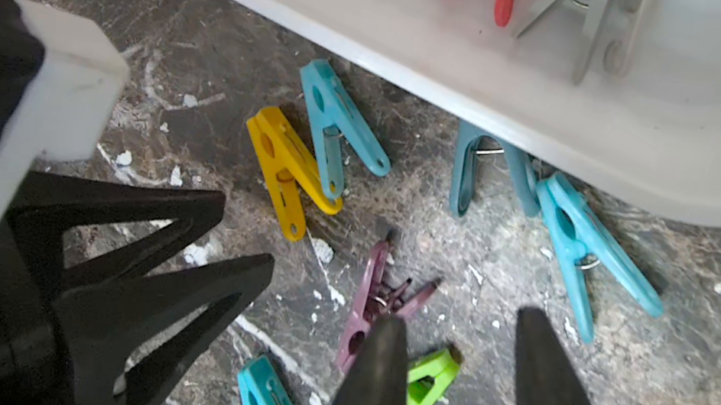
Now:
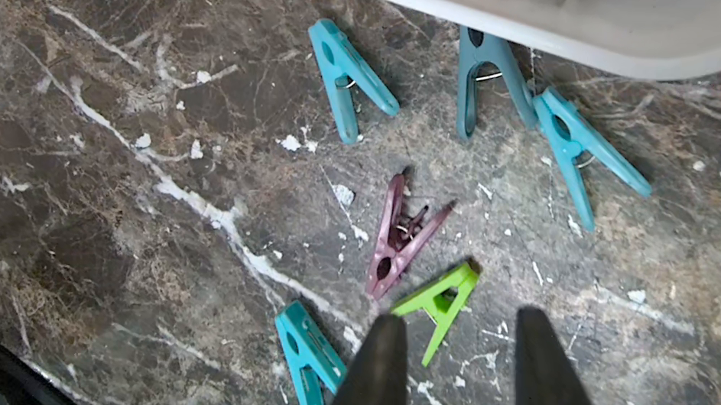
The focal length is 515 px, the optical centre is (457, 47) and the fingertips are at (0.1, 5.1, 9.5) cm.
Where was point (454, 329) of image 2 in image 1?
out of view
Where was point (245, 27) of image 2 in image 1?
[237, 54]
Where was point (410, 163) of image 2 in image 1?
[396, 229]
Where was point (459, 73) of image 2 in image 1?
[457, 141]
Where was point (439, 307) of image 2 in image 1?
[412, 395]
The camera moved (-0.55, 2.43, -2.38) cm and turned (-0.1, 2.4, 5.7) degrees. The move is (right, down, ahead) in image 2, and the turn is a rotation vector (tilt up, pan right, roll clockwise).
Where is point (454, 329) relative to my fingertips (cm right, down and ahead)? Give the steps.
Match in image 1: out of view, so can't triangulate
Estimated depth ≈ 24.4 cm
Right of the camera ≈ -0.1 cm
Down from the camera ≈ 12.5 cm
From the fingertips = (right, down, depth) - fingertips = (-0.1, 12.5, 24.4) - (0.1, 5.1, 9.5) = (-0.2, 7.4, 14.9) cm
Between the fingers? no
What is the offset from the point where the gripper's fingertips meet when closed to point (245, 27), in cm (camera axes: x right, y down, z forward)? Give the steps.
Match in image 1: (237, 54)
Lens distortion: small
Corrected for the turn = (237, 54) rotated by (0.1, -2.4, -5.7) degrees = (213, 77)
Disparity in y = 77 - 27 = 50 px
Pixels from centre = 77 - 47 = 30 px
Depth = (focal length × move down - pixels from centre × move ahead) / disparity = (515 × 2.43 - 30 × (-2.38)) / 50 = (1251.45 - (-71.4)) / 50 = 1322.85 / 50 = 26.5 cm
Right of the camera = (x - centre x) × depth / focal length = (245 - 457) × 26.5 / 515 = -10.9 cm
Down from the camera = (y - centre y) × depth / focal length = (27 - 47) × 26.5 / 515 = -1.0 cm
From the fingertips = (right, down, depth) - fingertips = (-10.9, -1.0, 26.5) - (0.1, 5.1, 9.5) = (-11.0, -6.1, 17.0) cm
Between the fingers? no
